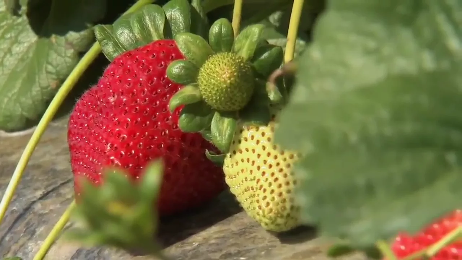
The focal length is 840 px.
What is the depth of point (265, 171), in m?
0.209
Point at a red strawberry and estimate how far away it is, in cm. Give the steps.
Pixel: (141, 130)
Edge pixels: (103, 74), (196, 205)
Apparent size = √((196 - 103)² + (205 - 74)²) = 161 px
Actual size ≈ 4.3 cm
Depth = focal length × actual size / apparent size = 840 × 4.3 / 161 = 22.4 cm
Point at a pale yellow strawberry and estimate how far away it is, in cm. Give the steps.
Pixel: (262, 177)
Edge pixels: (244, 126), (282, 230)
Apparent size = √((282 - 244)² + (230 - 126)²) = 111 px
Actual size ≈ 2.8 cm
Depth = focal length × actual size / apparent size = 840 × 2.8 / 111 = 21.2 cm
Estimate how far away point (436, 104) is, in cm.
12.7
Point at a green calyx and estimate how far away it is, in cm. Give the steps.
Pixel: (223, 82)
Edge pixels: (207, 154), (250, 25)
Apparent size = √((250 - 207)² + (154 - 25)²) = 136 px
Actual size ≈ 3.4 cm
Depth = focal length × actual size / apparent size = 840 × 3.4 / 136 = 21.0 cm
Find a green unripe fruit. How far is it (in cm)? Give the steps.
Pixel: (226, 82)
Edge pixels: (219, 52), (234, 110)
Apparent size = √((234 - 219)² + (110 - 52)²) = 60 px
Actual size ≈ 1.5 cm
Depth = focal length × actual size / apparent size = 840 × 1.5 / 60 = 21.0 cm
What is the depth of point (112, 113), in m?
0.227
